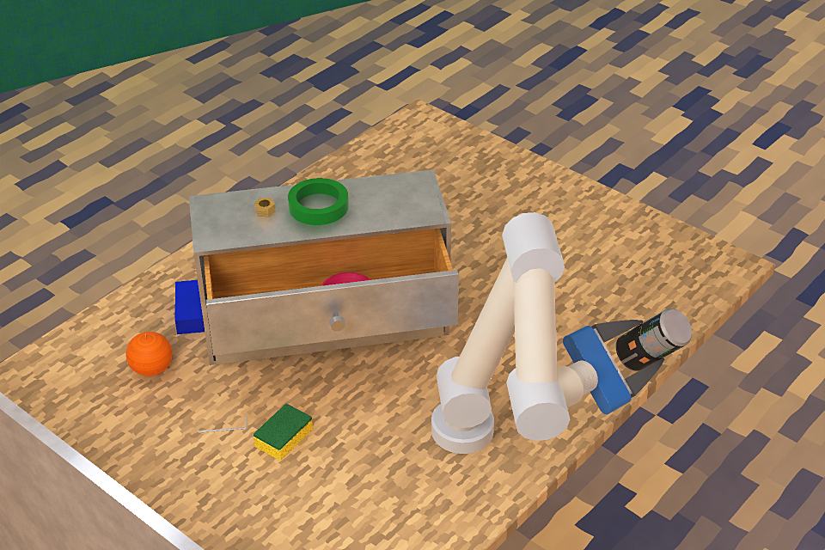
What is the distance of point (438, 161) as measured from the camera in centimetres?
285.2

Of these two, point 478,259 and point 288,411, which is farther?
point 478,259

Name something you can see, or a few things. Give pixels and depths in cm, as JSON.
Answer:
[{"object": "nut", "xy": [265, 207], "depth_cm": 226.7}]

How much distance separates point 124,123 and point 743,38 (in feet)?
7.292

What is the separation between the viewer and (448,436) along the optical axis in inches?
86.08

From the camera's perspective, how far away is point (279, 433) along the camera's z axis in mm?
2195

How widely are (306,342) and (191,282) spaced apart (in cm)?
38.7

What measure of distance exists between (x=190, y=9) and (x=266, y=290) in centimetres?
256.2

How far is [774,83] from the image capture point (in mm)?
4504

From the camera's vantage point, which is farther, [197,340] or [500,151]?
[500,151]

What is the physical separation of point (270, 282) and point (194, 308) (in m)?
0.197

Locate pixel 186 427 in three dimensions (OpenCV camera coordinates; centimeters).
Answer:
(-38.8, 26.2, 225.1)

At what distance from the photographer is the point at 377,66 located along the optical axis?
4.598 metres

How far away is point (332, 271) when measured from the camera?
7.644 feet

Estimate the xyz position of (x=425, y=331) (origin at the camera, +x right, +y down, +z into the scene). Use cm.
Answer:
(2.4, 10.3, 239.5)

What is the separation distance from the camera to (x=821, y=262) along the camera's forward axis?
12.357 ft

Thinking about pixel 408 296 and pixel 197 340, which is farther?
pixel 197 340

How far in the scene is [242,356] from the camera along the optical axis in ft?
7.720
